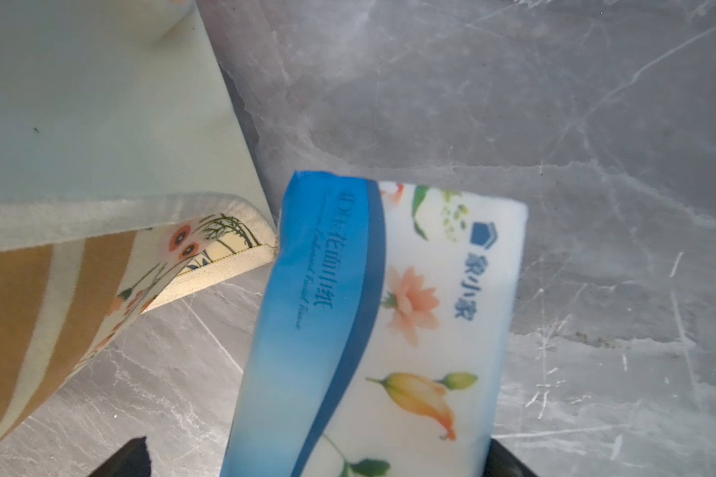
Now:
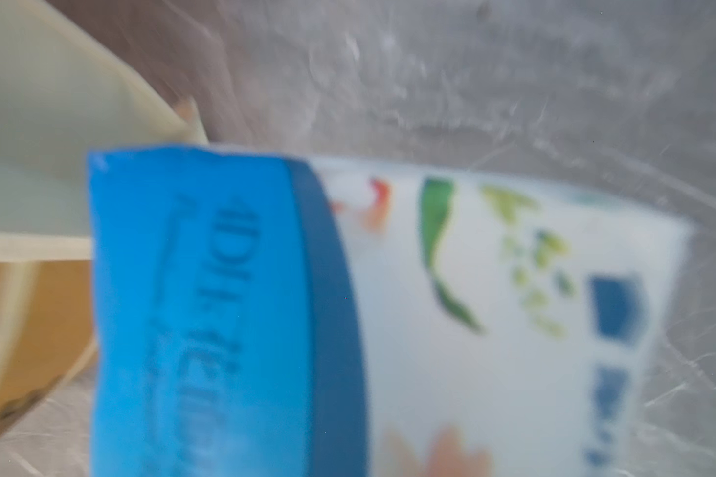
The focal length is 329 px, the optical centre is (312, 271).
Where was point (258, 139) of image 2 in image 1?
[285, 39]
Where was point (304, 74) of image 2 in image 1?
out of view
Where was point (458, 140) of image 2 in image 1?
[621, 18]
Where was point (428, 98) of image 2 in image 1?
out of view
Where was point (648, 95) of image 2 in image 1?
out of view
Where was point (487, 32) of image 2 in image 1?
out of view
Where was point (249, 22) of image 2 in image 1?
out of view
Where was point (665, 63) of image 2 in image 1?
out of view
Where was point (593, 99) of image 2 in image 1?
out of view
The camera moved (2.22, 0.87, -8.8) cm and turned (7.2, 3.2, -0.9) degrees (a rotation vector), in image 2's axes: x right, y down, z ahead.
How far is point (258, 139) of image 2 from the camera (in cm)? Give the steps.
In image 1: (285, 39)
Lens distortion: small, but non-square pixels can throw off triangulation
Estimated depth ≈ 29.1 cm
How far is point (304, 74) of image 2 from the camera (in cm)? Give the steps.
In image 1: out of view, so can't triangulate
Estimated depth ≈ 29.5 cm
